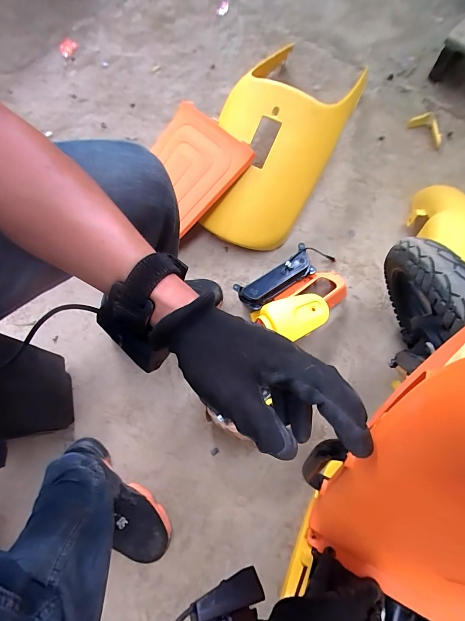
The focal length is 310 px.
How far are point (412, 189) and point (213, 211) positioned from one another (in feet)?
1.88

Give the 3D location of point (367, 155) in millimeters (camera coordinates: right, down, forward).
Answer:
(376, -432, 858)

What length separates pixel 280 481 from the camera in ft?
2.08

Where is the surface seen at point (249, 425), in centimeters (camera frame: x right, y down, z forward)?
(1.2, 7.7, 20.6)

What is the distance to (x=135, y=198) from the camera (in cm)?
29.3

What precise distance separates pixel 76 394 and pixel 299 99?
816 mm

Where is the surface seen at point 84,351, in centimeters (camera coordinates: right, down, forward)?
(-35.4, 9.8, 73.7)

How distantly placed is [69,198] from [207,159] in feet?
1.99

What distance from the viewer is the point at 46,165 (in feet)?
0.72

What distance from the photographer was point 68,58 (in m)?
1.04

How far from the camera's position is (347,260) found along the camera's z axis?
772 millimetres

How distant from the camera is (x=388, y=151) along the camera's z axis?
853 mm

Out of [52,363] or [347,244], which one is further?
[347,244]

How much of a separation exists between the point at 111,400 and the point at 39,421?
0.533 ft

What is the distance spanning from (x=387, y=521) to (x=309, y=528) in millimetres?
150

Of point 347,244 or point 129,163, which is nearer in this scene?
point 129,163

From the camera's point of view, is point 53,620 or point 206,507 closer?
point 53,620

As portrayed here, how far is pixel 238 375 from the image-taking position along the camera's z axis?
202mm

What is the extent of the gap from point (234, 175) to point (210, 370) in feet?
2.03

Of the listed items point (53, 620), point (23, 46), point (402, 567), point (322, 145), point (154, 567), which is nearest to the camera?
point (53, 620)

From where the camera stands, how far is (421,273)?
421mm

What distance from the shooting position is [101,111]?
3.171ft

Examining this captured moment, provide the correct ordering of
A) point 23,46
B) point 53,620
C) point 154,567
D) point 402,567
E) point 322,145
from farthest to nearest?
point 23,46 → point 322,145 → point 154,567 → point 402,567 → point 53,620
